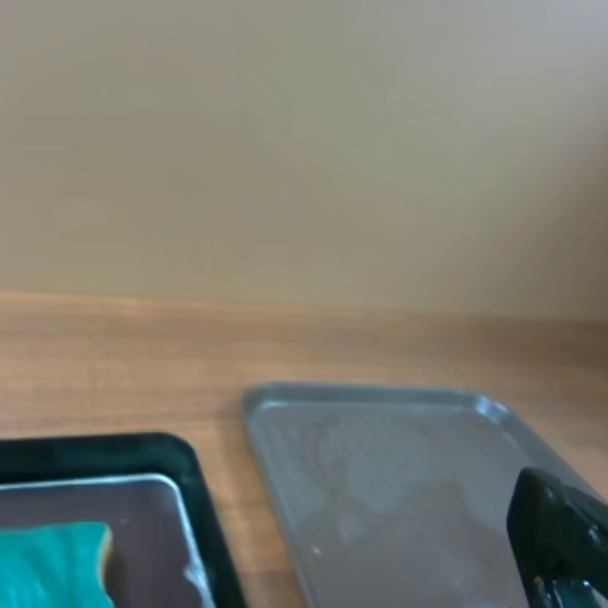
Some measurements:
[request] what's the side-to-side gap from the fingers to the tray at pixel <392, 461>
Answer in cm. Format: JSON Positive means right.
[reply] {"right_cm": 13.5}
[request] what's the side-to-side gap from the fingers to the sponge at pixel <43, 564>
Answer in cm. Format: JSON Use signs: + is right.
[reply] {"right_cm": -10.4}
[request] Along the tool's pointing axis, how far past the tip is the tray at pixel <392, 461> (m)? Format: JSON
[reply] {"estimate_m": 0.298}
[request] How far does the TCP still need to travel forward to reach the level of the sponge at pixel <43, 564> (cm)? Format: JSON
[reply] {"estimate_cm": 13.1}
